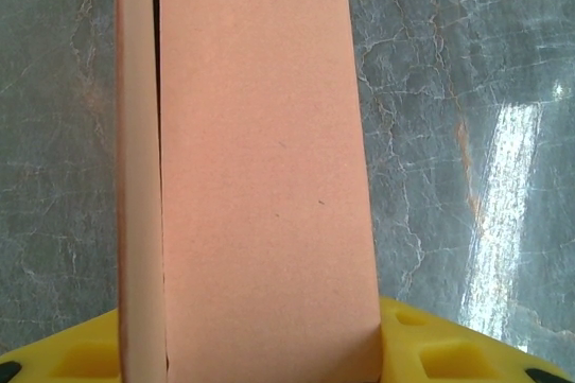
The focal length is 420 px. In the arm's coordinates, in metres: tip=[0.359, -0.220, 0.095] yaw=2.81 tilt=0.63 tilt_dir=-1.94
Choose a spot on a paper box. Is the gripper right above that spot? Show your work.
Paper box: pixel (249, 310)
Going straight down, the gripper lands at: (269, 319)
Gap right in the image ≈ -0.003 m
Gap up in the image ≈ 0.005 m
Image right, in the arm's axes = (cos(yaw), sin(yaw)) = (cos(2.81), sin(2.81)) = (-0.946, 0.326)
Image up, in the arm's axes = (-sin(yaw), cos(yaw)) = (-0.326, -0.946)
Move = gap right × image right + gap up × image up = -0.003 × (-0.946, 0.326) + 0.005 × (-0.326, -0.946) = (0.001, -0.006) m
Goal = tip + move = (0.359, -0.220) + (0.001, -0.006) = (0.360, -0.226) m
Distance to move = √(0.001² + (-0.006)²) = 0.006 m
Lined up (within 0.02 m)? 0.006 < 0.02, so yes
